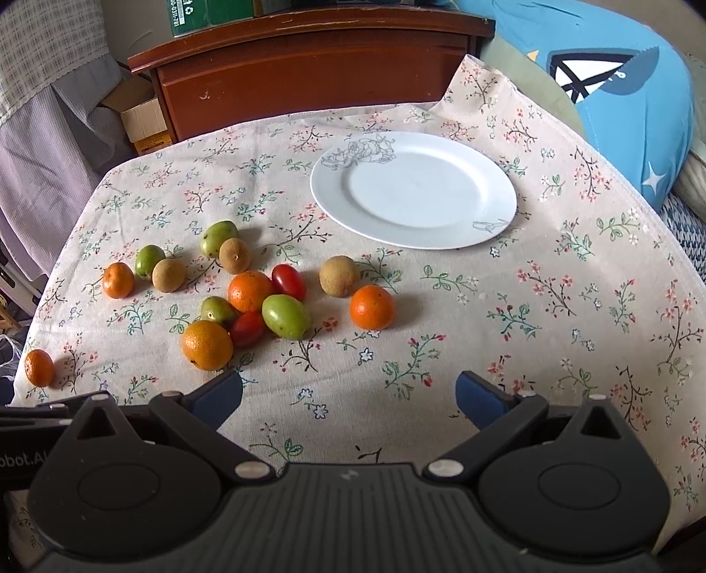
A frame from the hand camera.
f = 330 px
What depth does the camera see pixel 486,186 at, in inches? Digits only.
12.2
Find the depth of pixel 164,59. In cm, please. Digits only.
29.2
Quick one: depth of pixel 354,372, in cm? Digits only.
20.5
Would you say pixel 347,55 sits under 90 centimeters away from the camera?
Yes.
